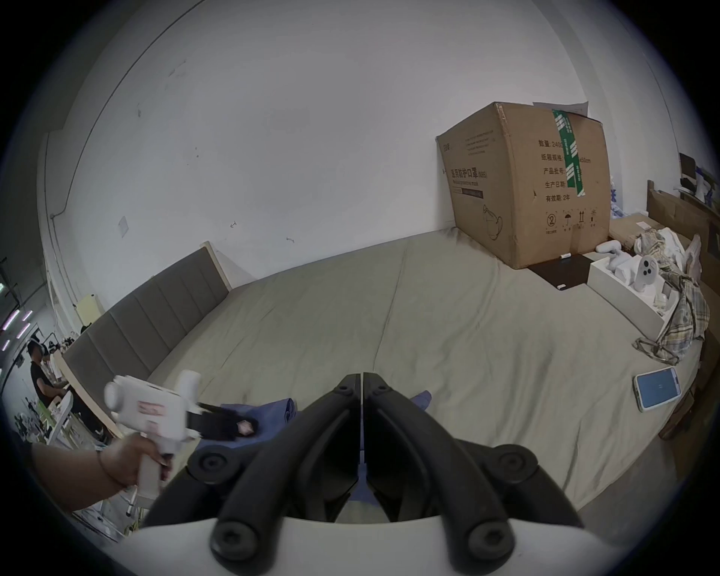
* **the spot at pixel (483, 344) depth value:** 14 in
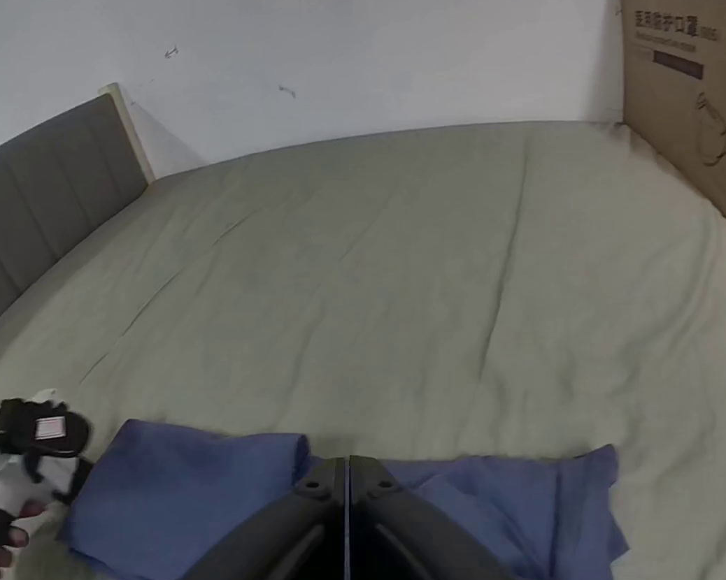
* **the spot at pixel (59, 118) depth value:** 33 in
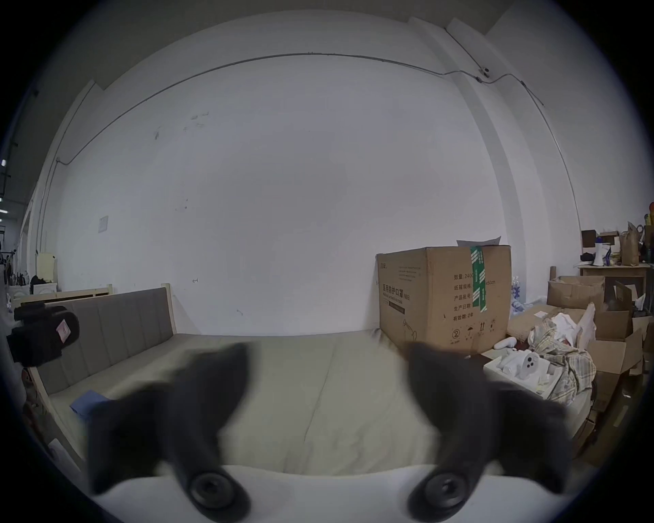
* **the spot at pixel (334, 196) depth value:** 49 in
